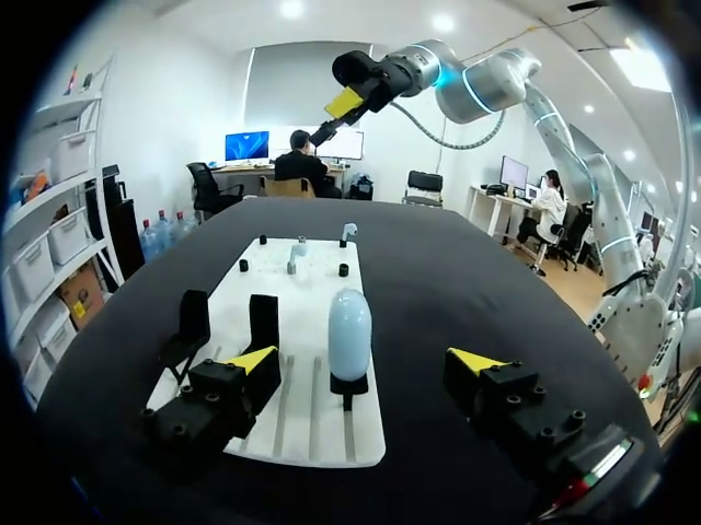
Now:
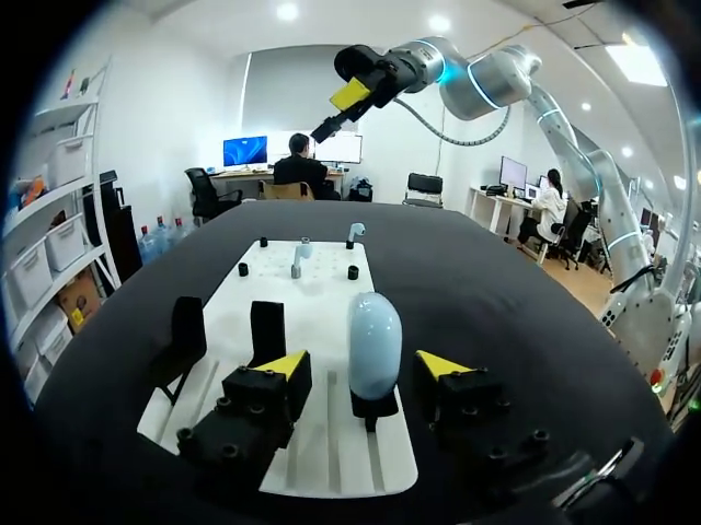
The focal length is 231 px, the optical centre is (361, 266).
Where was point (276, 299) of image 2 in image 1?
[272, 293]
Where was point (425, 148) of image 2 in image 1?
[425, 146]
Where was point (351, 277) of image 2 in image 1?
[341, 274]
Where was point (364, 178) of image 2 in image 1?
[365, 175]
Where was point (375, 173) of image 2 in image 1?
[375, 170]
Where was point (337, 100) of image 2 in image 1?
[332, 108]
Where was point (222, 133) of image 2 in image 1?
[225, 128]
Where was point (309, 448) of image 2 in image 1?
[294, 422]
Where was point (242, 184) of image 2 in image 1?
[243, 178]
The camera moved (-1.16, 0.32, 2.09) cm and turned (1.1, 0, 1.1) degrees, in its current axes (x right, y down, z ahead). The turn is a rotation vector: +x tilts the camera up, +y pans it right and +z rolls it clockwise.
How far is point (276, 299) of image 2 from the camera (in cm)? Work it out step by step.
Same point in image 1: (272, 293)
Lens distortion: small
Without the rotation = (272, 293) rotated by (-1.1, 0, -1.1) degrees = (272, 299)
Parallax in x = 272 − 276 = -4 px, too small to triangulate
Depth ≈ 20.0 cm
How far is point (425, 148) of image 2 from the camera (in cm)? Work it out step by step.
Same point in image 1: (425, 146)
Lens distortion: too large to triangulate
Depth ≈ 248.2 cm
